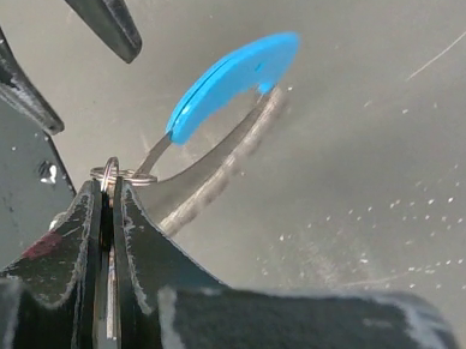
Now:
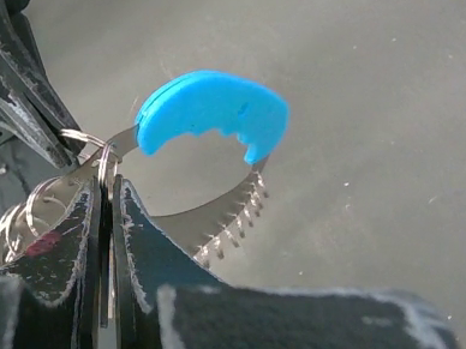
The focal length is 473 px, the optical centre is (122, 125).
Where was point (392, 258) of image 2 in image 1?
[326, 158]
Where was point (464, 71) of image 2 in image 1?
out of view
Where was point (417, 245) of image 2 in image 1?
[350, 146]
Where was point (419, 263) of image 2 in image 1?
[350, 162]
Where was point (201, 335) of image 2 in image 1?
on the gripper
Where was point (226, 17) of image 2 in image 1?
out of view
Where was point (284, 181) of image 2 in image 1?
hidden
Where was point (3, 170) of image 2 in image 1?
out of view
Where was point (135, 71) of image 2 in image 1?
out of view
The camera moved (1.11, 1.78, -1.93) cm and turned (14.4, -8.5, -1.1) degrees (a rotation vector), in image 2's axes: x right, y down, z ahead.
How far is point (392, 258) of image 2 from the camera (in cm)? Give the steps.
Match in image 1: (326, 158)
Lens distortion: small
With the camera's turn undone = (326, 158) rotated by (-14.4, 8.5, 1.1) degrees = (428, 296)
Parallax in y = 296 − 258 = 38 px
Pixels from centre = 296 − 125 = 171 px
Depth = (focal length × move down − pixels from centre × move ahead) / parallax = (473 × 1.78 − 171 × (-1.93)) / 38 = (841.94 − (-330.03)) / 38 = 1171.97 / 38 = 30.8 cm
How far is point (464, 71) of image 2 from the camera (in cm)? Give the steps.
Match in image 1: out of view, so can't triangulate
Depth ≈ 33.0 cm
